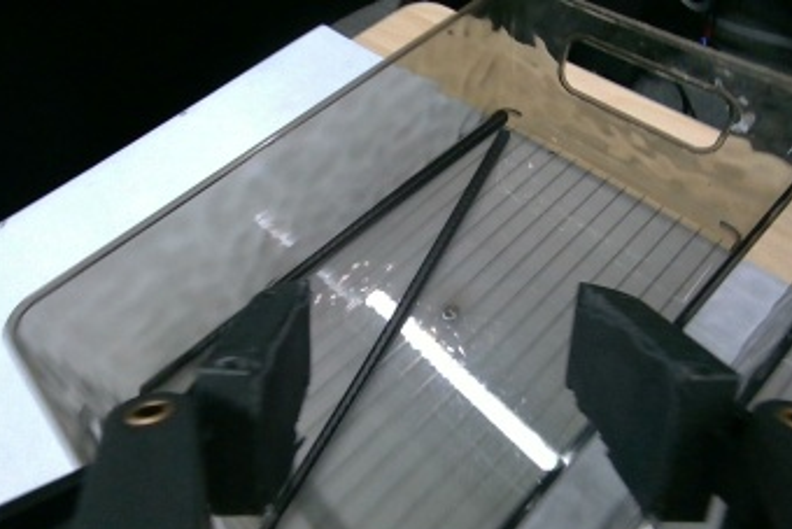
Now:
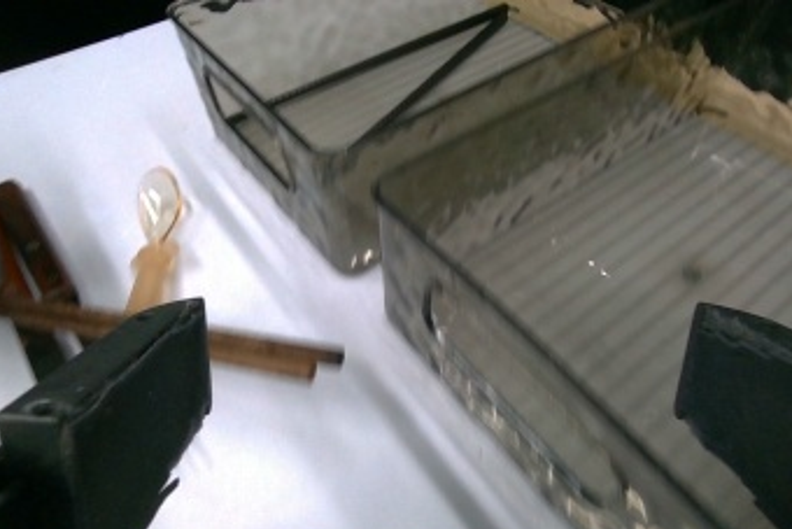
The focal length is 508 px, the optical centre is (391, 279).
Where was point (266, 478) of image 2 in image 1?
out of view
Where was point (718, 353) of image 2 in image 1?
on the gripper
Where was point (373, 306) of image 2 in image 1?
out of view
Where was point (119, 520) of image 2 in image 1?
on the gripper
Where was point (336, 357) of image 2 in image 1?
out of view
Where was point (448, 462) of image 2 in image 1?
out of view
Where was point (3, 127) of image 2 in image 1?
out of view
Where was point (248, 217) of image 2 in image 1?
out of view
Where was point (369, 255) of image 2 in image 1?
out of view
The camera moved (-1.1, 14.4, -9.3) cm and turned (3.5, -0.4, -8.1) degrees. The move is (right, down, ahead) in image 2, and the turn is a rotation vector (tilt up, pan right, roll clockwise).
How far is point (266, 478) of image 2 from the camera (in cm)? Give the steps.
Match in image 1: out of view, so can't triangulate
Depth ~ 19.1 cm
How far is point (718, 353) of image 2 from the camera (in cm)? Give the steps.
Match in image 1: it moves with the camera, so can't triangulate
Depth ~ 7.9 cm
